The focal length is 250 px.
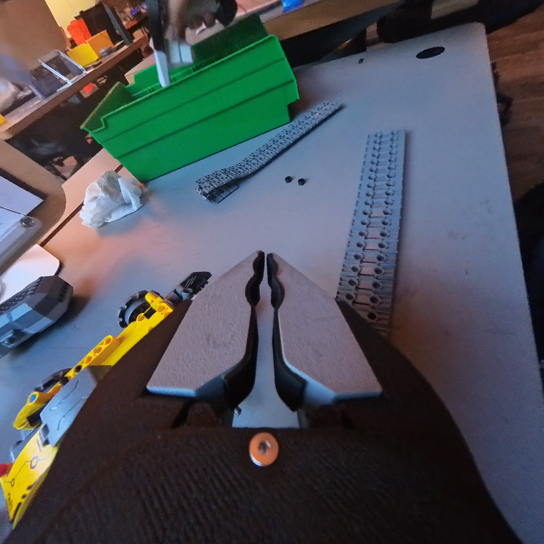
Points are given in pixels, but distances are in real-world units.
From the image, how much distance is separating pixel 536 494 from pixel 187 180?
430 mm

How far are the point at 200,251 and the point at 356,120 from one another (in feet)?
0.85

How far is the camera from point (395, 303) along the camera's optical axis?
170 millimetres

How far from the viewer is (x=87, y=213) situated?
0.35 metres

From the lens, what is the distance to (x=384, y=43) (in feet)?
3.79

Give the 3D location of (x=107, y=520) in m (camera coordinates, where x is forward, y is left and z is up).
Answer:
(0.040, 0.027, -0.041)

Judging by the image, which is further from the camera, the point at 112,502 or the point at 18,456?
the point at 18,456

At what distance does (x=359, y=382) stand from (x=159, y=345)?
6.0cm

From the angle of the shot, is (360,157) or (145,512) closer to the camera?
(145,512)

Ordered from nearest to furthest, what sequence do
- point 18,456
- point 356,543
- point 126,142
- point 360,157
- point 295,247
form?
point 356,543
point 18,456
point 295,247
point 360,157
point 126,142

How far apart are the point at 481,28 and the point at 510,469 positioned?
534mm

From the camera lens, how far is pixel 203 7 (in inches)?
13.94

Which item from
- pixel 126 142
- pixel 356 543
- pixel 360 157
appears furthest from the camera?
pixel 126 142

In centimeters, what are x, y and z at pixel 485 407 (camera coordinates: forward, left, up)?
(12.6, -10.9, -6.9)

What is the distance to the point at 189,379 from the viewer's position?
0.07 meters

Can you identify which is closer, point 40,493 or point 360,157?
point 40,493

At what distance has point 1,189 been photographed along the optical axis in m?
0.27

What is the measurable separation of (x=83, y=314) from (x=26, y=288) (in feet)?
0.22

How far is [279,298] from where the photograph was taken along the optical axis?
0.10m

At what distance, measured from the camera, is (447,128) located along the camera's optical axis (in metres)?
0.26

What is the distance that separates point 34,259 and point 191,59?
15.39 inches

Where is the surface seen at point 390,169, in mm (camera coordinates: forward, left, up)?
(244, -115, 100)

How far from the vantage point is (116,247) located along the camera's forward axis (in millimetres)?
323
